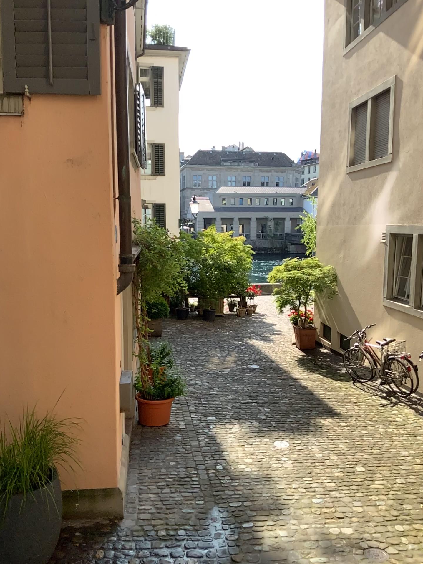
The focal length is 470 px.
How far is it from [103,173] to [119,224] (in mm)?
440

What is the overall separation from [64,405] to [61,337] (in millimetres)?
587

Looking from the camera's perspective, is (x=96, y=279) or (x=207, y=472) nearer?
(x=96, y=279)

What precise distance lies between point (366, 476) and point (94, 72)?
4554mm

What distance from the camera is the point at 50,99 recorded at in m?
3.66

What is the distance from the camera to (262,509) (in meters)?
4.24

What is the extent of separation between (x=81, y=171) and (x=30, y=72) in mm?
825

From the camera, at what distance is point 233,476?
4786 mm

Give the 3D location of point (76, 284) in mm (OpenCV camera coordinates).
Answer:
(-1100, 21, 3837)

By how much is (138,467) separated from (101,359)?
1615mm

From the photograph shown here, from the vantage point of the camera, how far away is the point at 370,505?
4.32 meters

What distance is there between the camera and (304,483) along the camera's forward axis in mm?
4668

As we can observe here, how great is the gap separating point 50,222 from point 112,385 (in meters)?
1.47

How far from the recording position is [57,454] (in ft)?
13.0

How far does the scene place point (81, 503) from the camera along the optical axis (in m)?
4.04

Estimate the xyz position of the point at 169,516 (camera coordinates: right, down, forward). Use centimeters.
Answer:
(-36, 205, 411)

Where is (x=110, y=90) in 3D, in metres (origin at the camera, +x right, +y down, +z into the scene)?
(-0.81, -1.54, 3.75)

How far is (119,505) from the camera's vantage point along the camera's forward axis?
4098mm

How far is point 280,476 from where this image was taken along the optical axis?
4.79 m
